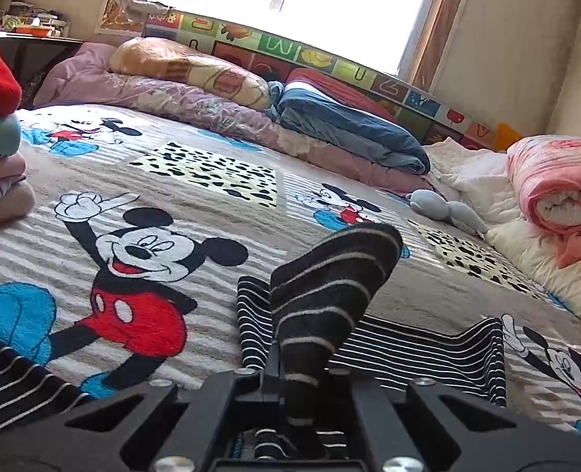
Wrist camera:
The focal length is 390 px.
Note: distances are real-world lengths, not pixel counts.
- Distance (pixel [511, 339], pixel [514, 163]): 849 mm
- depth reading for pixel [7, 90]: 267 mm
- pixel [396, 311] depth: 437 mm
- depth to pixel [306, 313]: 113 mm
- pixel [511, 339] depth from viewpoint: 477 mm
